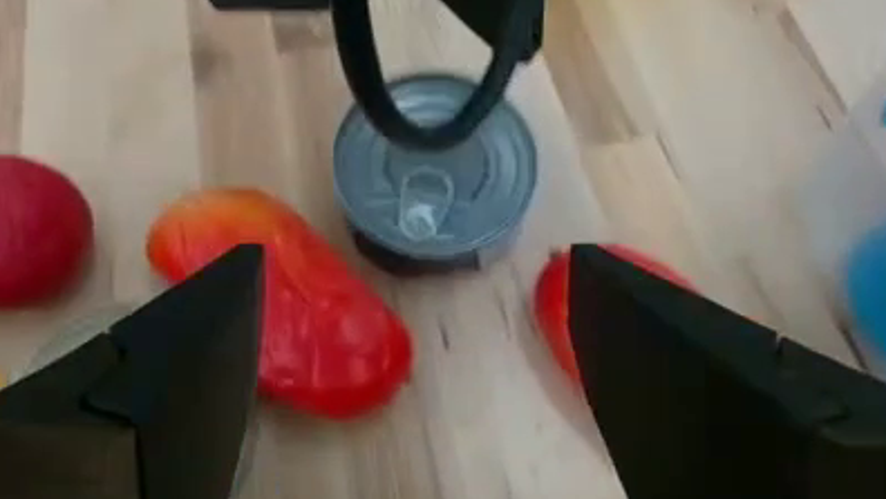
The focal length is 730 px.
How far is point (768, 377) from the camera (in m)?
0.065
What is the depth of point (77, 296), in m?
0.318
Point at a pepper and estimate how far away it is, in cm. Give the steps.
Pixel: (291, 312)
Edges: (181, 200), (380, 407)
Span in pixels = √((380 - 181)² + (407 - 200)²) = 287 px
Real span ≈ 10.9 cm
Distance = focal length × real span / span in pixels = 730 × 10.9 / 287 = 27.7 cm
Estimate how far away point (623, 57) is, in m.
0.365
